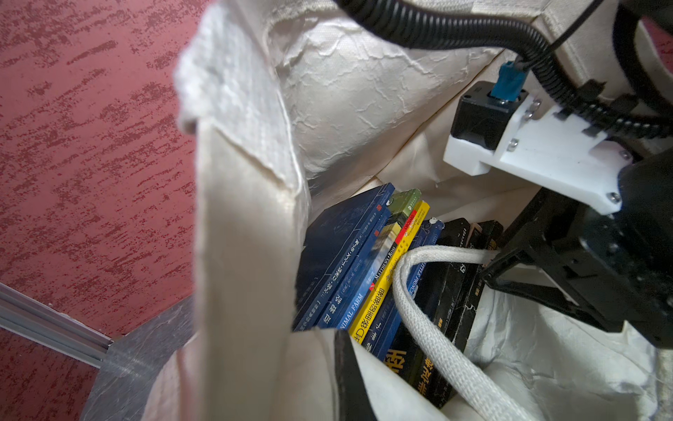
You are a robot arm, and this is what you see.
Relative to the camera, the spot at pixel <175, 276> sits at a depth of 50 cm.
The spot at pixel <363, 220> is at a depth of 25 cm.
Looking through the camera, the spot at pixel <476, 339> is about 22 cm away.
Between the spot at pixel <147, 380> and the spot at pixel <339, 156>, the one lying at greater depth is the spot at pixel <147, 380>.
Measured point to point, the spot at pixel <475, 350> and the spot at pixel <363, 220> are 15 cm apart.
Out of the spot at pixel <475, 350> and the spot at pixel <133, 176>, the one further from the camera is the spot at pixel <133, 176>.
